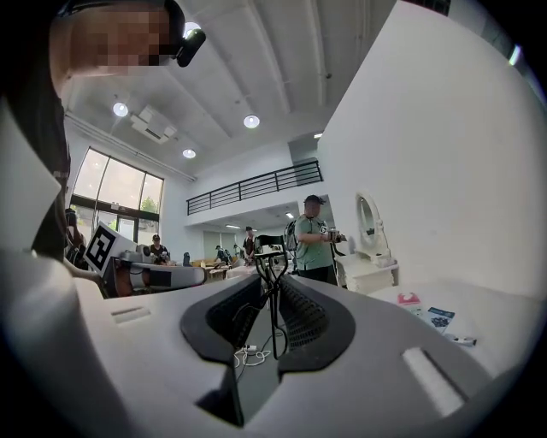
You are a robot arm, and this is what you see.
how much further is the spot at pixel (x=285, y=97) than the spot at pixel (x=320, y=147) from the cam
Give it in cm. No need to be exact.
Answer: About 54 centimeters.
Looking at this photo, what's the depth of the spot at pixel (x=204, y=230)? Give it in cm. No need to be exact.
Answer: About 653 centimeters.
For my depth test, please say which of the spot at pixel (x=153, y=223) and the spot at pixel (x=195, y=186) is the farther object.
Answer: The spot at pixel (x=195, y=186).
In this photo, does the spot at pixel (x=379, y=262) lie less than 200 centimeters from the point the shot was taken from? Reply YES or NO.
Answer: YES.
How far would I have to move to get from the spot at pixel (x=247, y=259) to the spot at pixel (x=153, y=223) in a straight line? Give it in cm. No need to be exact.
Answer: About 462 centimeters.
